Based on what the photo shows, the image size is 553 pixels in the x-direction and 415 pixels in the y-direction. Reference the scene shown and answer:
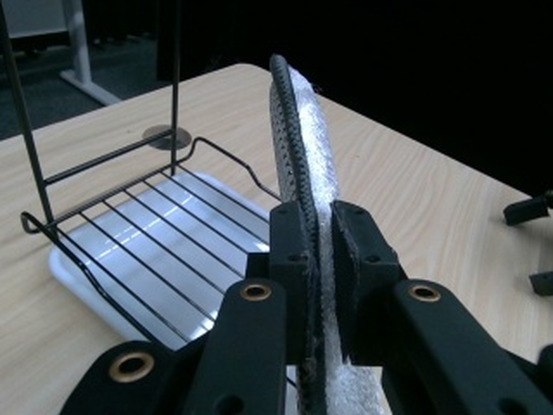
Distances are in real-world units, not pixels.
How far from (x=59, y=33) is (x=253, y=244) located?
234.0 centimetres

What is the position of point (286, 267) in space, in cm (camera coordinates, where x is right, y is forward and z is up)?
(0.2, 7.9, -1.3)

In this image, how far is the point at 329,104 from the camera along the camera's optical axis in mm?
536

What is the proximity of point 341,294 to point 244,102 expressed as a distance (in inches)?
17.07

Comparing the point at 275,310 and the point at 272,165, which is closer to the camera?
the point at 275,310

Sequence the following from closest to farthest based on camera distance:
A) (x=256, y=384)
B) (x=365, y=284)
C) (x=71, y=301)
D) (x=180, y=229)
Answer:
(x=256, y=384) → (x=365, y=284) → (x=71, y=301) → (x=180, y=229)

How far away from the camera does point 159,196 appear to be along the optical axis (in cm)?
31.2

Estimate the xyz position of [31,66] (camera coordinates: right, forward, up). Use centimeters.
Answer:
(-124.3, 191.7, 71.7)

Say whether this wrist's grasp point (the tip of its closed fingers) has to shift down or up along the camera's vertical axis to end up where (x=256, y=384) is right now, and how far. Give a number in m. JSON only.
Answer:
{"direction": "down", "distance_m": 0.017}

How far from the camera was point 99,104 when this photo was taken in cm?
177.0

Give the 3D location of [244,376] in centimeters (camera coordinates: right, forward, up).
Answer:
(-0.4, 5.3, -2.4)

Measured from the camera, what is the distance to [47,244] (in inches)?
10.59

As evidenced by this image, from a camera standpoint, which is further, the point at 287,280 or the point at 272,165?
the point at 272,165

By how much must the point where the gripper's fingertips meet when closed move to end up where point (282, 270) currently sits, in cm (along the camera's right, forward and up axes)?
(-1.0, -3.4, -0.6)

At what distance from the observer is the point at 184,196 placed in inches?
12.42

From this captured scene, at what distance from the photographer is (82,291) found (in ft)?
0.736

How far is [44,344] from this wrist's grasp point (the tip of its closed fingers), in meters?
0.192

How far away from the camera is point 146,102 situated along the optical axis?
444 millimetres

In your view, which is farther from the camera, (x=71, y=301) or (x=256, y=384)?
(x=71, y=301)

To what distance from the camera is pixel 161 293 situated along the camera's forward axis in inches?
9.94

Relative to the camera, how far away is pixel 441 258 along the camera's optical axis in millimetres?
343

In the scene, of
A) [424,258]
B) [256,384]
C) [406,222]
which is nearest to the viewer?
[256,384]

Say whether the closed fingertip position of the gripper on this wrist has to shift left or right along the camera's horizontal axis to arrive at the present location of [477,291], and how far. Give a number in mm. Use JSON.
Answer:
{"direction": "right", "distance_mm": 163}

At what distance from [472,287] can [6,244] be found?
0.366 meters

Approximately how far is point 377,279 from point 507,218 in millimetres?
394

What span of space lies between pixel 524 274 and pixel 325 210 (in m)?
0.328

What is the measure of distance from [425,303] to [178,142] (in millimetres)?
359
